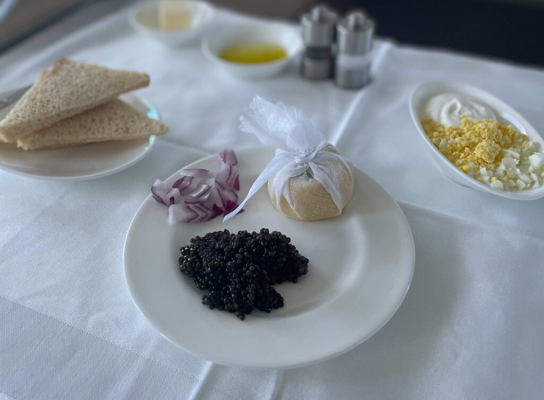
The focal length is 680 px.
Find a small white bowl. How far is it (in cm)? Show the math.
Pixel: (253, 36)
Endpoints: (203, 51), (302, 43)
Size in pixels = sqrt((302 - 203)**2 + (51 - 43)**2) = 99 px
Actual size ~ 9.7 cm
Depth = focal length * actual size / size in pixels = 680 * 9.7 / 99 = 66.6 cm
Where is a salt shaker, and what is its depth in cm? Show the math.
Pixel: (354, 50)
Endpoints: (350, 88), (357, 11)
Size in pixels = sqrt((357 - 350)**2 + (88 - 11)**2) = 77 px
Actual size ~ 6.8 cm
Depth = focal length * actual size / size in pixels = 680 * 6.8 / 77 = 60.1 cm
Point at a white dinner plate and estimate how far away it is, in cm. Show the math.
Pixel: (313, 302)
Endpoints: (128, 285), (413, 267)
Size in pixels = sqrt((413 - 128)**2 + (285 - 267)**2) = 286 px
Actual size ~ 17.9 cm
Depth = focal length * actual size / size in pixels = 680 * 17.9 / 286 = 42.6 cm
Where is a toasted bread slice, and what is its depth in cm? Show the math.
Pixel: (95, 127)
Endpoints: (18, 140), (161, 123)
Size in pixels = sqrt((161 - 18)**2 + (140 - 123)**2) = 144 px
Actual size ~ 11.1 cm
Depth = focal length * actual size / size in pixels = 680 * 11.1 / 144 = 52.4 cm
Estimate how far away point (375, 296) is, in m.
0.417
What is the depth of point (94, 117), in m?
0.530
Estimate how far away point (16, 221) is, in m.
0.484
